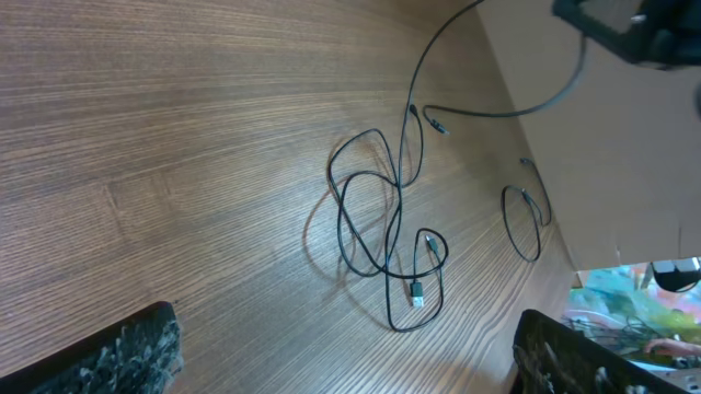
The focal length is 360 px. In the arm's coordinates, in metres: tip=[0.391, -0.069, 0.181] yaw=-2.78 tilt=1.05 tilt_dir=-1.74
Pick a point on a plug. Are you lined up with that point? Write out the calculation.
Plug: pixel (417, 291)
Spot straight below the gripper: (150, 331)
Error right in the picture ≈ 0.297 m
Error up in the picture ≈ 0.052 m
Picture right, in the arm's axes = (cos(yaw), sin(yaw)) = (cos(-2.78), sin(-2.78)) = (-0.935, -0.354)
Picture up, in the arm's axes = (-sin(yaw), cos(yaw)) = (0.354, -0.935)
Move = error right × picture right + error up × picture up = 0.297 × (-0.935, -0.354) + 0.052 × (0.354, -0.935) = (-0.259, -0.154) m
Goal = tip + move = (0.391, -0.069) + (-0.259, -0.154) = (0.132, -0.223) m
Distance to move = √((-0.259)² + (-0.154)²) = 0.301 m
Lined up (within 0.02 m)? 0.301 ≥ 0.02, so no
